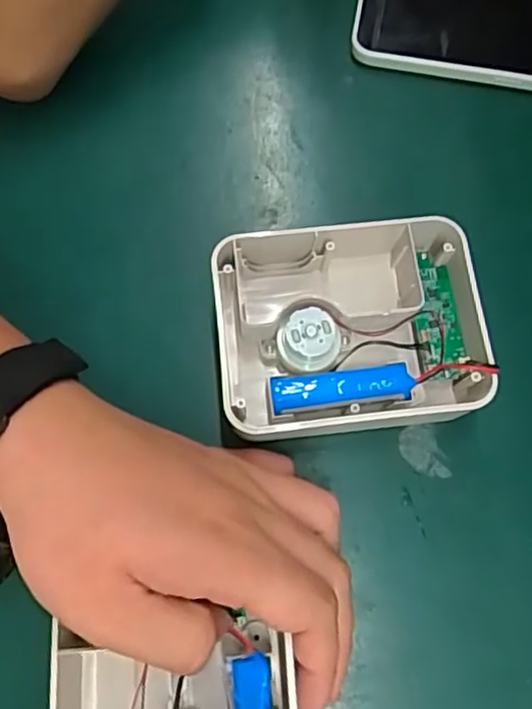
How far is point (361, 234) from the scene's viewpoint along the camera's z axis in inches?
13.59

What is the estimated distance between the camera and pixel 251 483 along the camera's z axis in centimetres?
28.3

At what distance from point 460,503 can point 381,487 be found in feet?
0.131

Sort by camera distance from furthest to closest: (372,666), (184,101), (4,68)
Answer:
(184,101)
(4,68)
(372,666)

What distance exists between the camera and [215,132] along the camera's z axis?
375 millimetres

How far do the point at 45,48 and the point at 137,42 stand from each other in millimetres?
82

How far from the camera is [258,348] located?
1.081ft

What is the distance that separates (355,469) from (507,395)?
90mm

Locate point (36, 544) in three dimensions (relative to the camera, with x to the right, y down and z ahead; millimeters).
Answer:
(-85, 70, 245)

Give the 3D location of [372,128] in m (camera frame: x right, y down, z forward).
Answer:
(0.065, -0.138, 0.386)

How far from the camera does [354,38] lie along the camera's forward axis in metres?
0.386

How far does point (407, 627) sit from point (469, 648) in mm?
29

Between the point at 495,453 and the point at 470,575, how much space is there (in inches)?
2.40

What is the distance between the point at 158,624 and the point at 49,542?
0.050m

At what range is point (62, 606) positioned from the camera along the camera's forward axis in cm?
24.4

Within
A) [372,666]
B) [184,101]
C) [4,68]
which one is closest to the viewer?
[372,666]

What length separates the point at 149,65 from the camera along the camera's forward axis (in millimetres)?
395

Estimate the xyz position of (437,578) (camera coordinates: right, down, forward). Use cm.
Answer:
(8.3, 10.7, 32.0)

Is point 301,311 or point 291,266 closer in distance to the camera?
point 301,311

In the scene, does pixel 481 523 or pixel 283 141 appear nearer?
pixel 481 523

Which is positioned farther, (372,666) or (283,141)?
(283,141)

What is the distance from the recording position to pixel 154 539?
24.1 centimetres

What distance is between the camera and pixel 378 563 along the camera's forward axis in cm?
32.1
